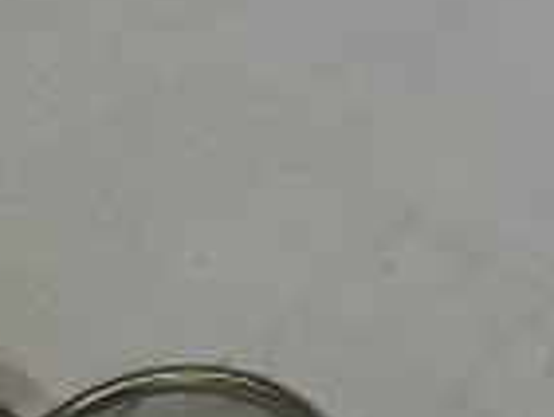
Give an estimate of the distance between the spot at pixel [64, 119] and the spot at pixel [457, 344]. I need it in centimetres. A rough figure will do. About 14cm
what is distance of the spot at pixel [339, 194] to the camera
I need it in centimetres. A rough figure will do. About 22cm
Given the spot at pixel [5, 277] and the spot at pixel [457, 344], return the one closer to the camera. The spot at pixel [457, 344]
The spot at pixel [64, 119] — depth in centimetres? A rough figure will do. About 26cm
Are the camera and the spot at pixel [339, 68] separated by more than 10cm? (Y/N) Y
